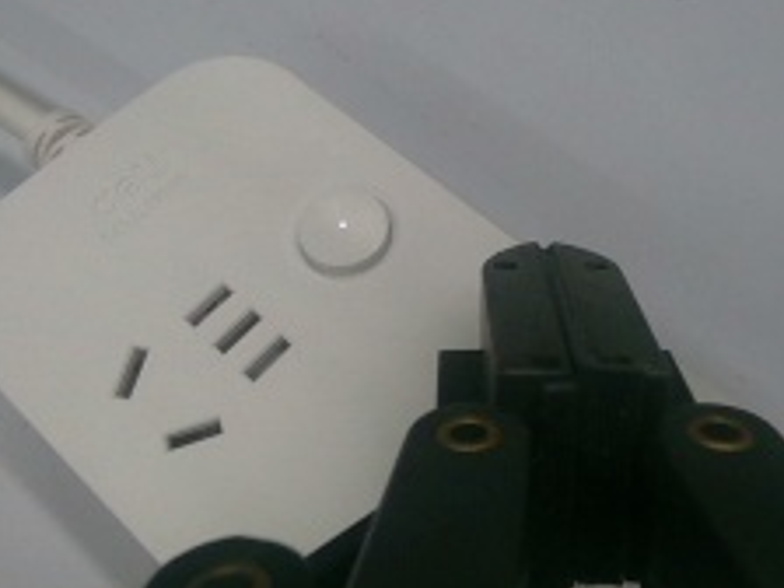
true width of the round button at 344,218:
1.4 cm
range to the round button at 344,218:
11.8 cm
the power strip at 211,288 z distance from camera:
11.4 cm
